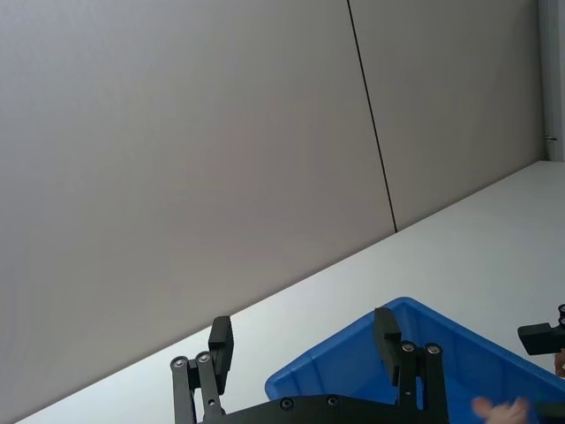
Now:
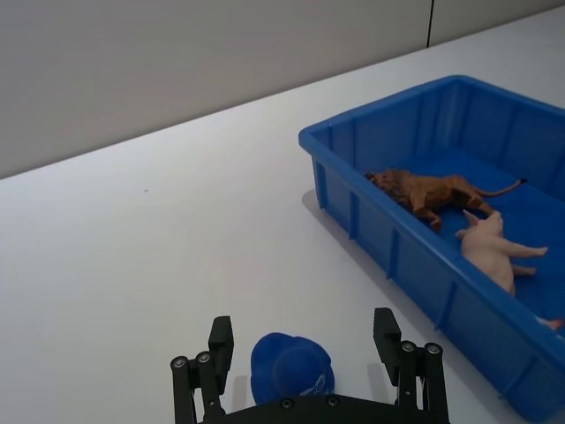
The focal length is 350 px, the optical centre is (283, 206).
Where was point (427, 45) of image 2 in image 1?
[395, 230]
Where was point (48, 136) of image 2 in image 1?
[63, 372]
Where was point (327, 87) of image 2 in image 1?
[310, 287]
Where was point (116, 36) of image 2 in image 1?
[126, 281]
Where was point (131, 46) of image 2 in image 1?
[138, 285]
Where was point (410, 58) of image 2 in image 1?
[383, 245]
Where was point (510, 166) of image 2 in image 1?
[468, 383]
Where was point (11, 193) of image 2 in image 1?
out of view
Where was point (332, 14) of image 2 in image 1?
[305, 226]
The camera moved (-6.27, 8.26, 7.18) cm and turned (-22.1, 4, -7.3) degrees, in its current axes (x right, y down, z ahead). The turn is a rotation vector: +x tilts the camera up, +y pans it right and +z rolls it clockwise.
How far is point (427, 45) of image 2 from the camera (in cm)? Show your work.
In image 1: (395, 230)
Lens distortion: small
Corrected for the turn = (395, 230) rotated by (22.1, -4, 7.3) degrees = (377, 106)
Parallax in y = 106 - 45 = 61 px
Pixels from centre = 106 - 206 = -100 px
Depth = (focal length × move down - pixels from centre × move ahead) / parallax = (350 × 8.26 - (-100) × 7.18) / 61 = (2891 - (-718)) / 61 = 3609 / 61 = 59.2 cm
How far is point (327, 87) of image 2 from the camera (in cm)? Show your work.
In image 1: (310, 287)
Lens distortion: small
Corrected for the turn = (310, 287) rotated by (22.1, -4, 7.3) degrees = (283, 152)
Parallax in y = 152 - 87 = 65 px
Pixels from centre = 152 - 206 = -54 px
Depth = (focal length × move down - pixels from centre × move ahead) / parallax = (350 × 8.26 - (-54) × 7.18) / 65 = (2891 - (-387.72)) / 65 = 3278.72 / 65 = 50.4 cm
